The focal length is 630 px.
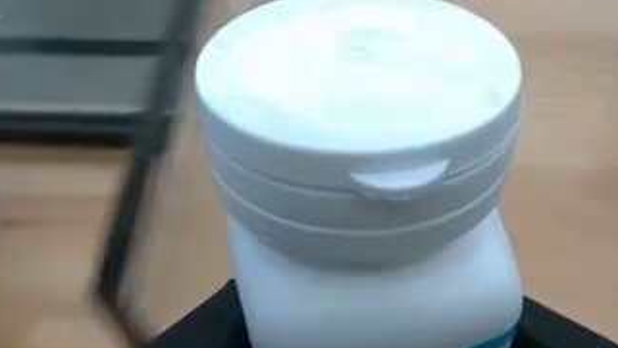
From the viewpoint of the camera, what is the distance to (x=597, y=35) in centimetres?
30.7

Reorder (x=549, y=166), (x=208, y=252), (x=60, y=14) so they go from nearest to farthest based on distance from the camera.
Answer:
(x=208, y=252)
(x=549, y=166)
(x=60, y=14)

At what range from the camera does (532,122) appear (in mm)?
270

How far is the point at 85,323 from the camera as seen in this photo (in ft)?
1.24

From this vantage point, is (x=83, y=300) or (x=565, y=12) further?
(x=83, y=300)

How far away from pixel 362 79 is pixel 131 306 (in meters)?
0.15

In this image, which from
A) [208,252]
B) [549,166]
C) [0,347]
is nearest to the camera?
[208,252]

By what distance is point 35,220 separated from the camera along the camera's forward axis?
423 millimetres

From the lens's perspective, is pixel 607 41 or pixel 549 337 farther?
pixel 607 41

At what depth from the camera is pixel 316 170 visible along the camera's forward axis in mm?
69

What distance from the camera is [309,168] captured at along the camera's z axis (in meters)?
0.07

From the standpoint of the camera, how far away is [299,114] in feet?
0.23

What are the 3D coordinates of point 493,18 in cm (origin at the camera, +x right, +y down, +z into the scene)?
(9.3, -7.8, 31.7)

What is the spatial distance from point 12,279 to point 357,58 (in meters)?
0.38

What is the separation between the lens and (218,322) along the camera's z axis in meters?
0.09

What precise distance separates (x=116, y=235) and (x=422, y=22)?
147 mm

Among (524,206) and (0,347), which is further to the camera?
(0,347)

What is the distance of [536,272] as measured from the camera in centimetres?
22.5

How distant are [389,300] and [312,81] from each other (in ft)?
0.10

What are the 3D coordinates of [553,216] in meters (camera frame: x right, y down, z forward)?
(0.094, 0.016, 0.239)

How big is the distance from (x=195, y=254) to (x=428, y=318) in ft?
0.53

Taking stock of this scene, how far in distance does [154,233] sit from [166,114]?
0.04 metres

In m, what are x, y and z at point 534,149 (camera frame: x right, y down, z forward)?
(0.094, -0.010, 0.261)
